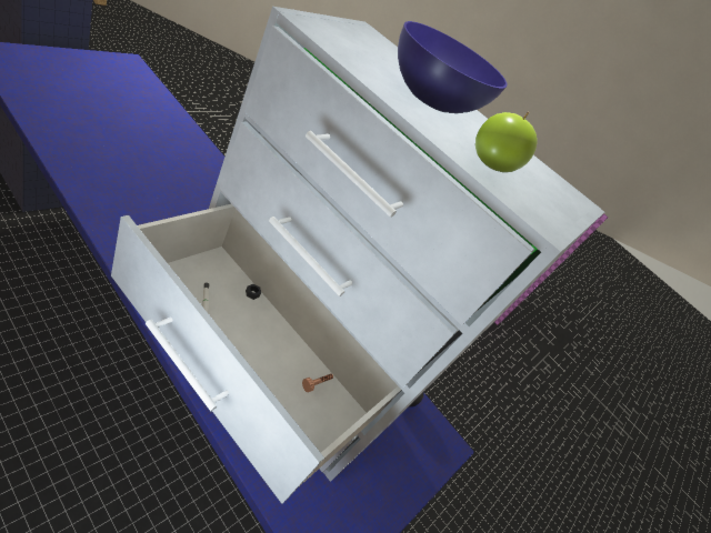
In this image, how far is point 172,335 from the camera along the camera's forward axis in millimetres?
726

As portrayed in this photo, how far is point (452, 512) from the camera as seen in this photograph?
1.817m

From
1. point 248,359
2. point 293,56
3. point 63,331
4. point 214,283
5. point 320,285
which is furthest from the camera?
point 63,331

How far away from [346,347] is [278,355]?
0.406 feet

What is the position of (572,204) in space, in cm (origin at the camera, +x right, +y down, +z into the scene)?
(29.5, -8.4, 64.0)

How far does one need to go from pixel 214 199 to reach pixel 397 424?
0.631 m

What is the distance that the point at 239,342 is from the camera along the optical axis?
82.2cm

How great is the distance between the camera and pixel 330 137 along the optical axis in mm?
652

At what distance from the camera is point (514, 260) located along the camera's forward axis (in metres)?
0.539

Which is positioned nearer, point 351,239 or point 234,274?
point 351,239

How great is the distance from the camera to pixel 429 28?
69.2cm

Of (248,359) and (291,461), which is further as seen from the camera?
(248,359)

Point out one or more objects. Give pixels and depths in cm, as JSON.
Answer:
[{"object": "bowl", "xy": [440, 77], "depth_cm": 59.5}]

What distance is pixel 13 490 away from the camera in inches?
50.42

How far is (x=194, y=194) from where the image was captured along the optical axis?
1305mm

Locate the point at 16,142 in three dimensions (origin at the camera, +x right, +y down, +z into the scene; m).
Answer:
(-1.257, -0.459, 1.744)

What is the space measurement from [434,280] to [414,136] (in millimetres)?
185

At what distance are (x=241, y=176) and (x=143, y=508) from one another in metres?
1.132
